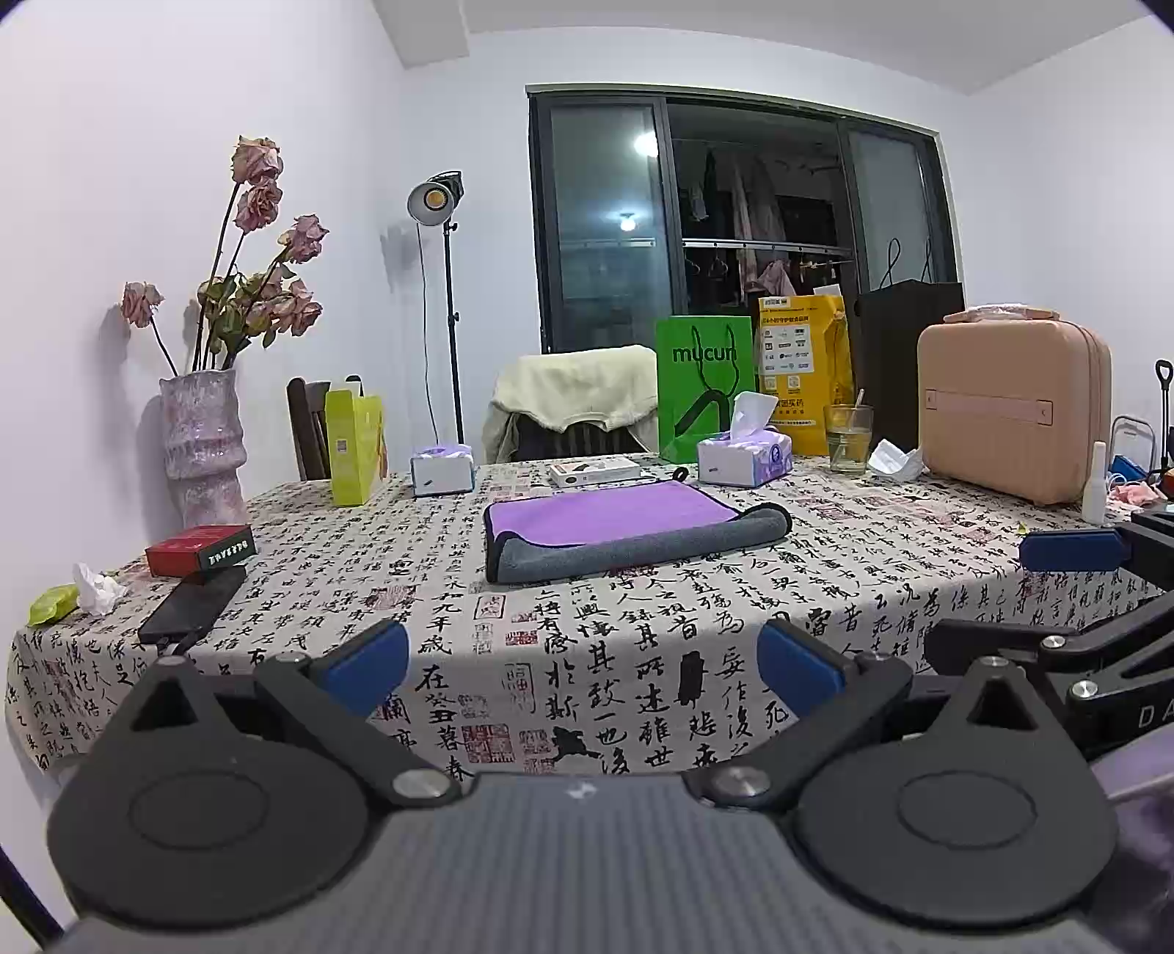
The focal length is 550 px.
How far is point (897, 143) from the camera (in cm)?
231.7
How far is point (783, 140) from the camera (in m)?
2.676
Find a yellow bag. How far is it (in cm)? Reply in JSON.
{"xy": [805, 359], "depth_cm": 95.3}
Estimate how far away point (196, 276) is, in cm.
72.1
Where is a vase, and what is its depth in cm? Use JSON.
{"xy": [202, 412], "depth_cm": 62.8}
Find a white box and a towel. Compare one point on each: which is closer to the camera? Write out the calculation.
White box: pixel (438, 468), depth ~ 84.1 cm
Towel: pixel (605, 385), depth ~ 181.1 cm
Depths: 84.1 < 181.1
Closer: white box
